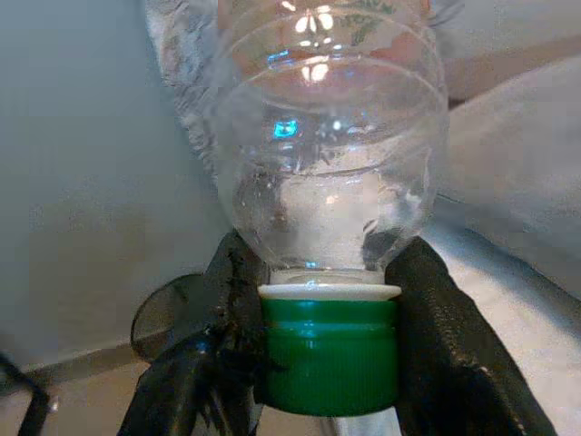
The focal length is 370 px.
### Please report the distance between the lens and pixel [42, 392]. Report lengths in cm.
~101.4 centimeters

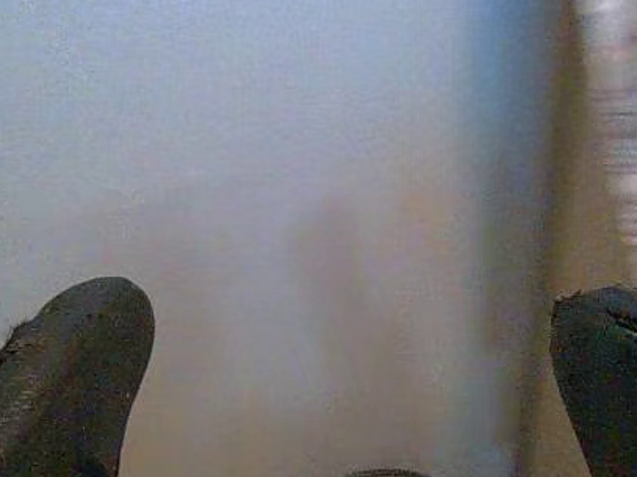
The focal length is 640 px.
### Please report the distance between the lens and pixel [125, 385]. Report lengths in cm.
~8.4 centimeters

